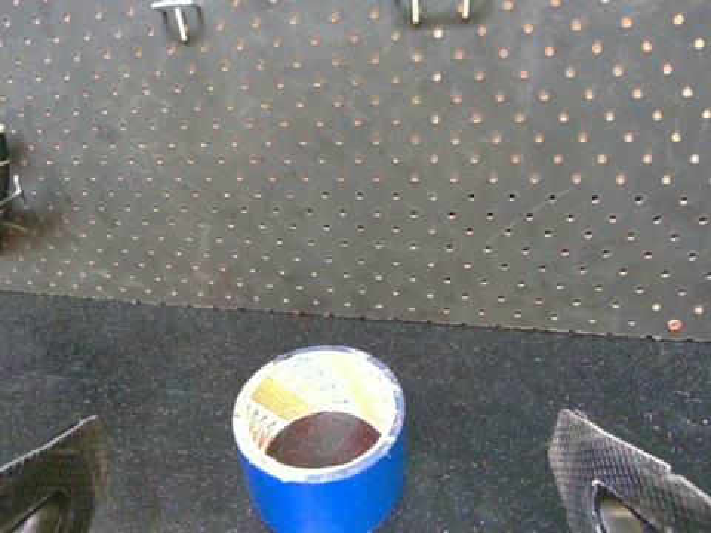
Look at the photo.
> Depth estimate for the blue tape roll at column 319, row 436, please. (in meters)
That's 0.290m.
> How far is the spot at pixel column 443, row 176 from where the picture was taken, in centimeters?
33.2cm.
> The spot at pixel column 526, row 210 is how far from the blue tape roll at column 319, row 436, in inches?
approx 7.8in
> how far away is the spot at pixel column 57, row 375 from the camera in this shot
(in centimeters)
It's 34.8cm away.
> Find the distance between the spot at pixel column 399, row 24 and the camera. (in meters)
Approximately 0.296m.
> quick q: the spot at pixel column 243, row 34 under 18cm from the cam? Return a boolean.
False
